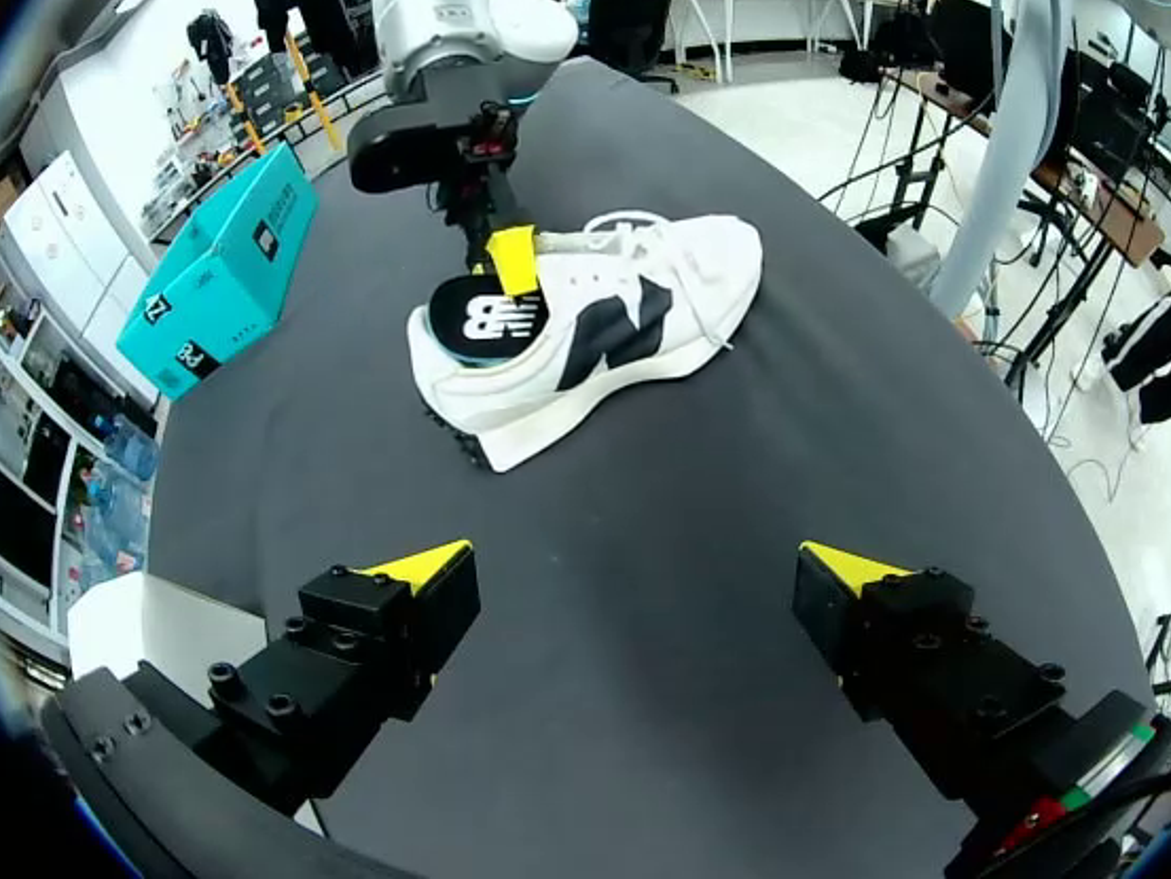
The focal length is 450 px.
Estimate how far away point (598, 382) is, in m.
0.307
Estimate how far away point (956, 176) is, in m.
1.758
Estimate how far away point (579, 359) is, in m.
0.278
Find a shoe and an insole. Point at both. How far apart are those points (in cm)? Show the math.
Shoe: at (649, 295), depth ≈ 29.1 cm
Insole: at (483, 327), depth ≈ 26.0 cm
Offset in the image plane ≈ 10.4 cm
Depth offset = 29.1 − 26.0 = 3.1 cm
Distance = √(offset in the image plane² + depth offset²) = √(10.4² + 3.1²) = 10.9 cm
